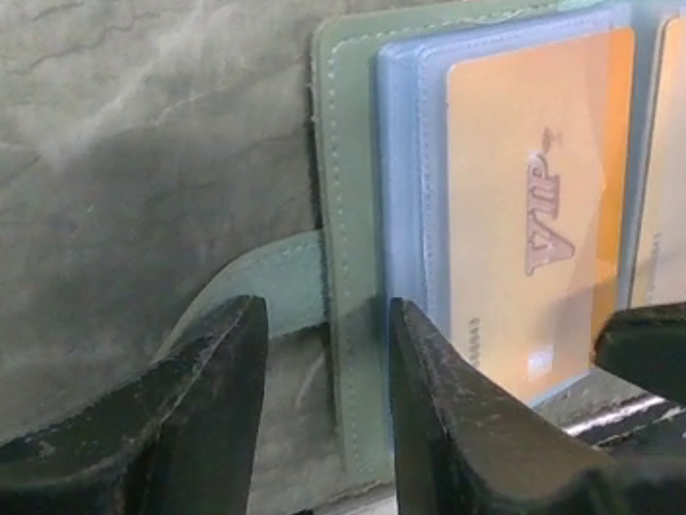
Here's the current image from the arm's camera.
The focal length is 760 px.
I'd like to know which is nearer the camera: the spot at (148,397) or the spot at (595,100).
The spot at (148,397)
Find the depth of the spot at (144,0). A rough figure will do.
5 inches
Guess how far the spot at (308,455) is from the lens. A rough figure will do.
7 inches
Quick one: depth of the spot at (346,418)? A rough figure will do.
7 inches
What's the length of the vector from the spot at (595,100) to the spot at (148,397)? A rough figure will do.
5 inches
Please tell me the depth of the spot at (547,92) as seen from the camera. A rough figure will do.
6 inches
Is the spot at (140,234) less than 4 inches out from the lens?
No
